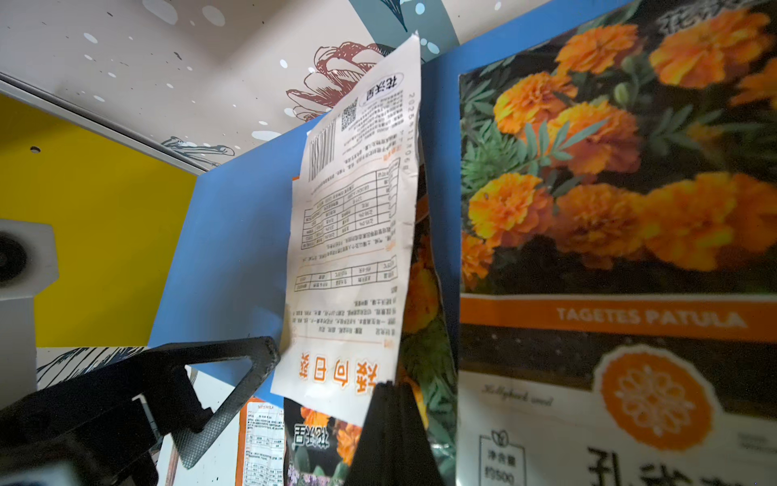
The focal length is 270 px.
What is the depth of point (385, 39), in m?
0.321
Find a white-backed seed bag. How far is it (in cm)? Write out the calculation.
Location: (357, 235)
Edges: (331, 415), (368, 72)
Size in pixels = sqrt((368 - 331)^2 + (415 - 72)^2) = 345 px
Physical size: about 18.1 cm
Distance from the camera = focal length * physical size / size in pixels = 270 * 18.1 / 345 = 14.2 cm
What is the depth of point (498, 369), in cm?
9.9
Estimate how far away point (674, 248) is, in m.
0.082
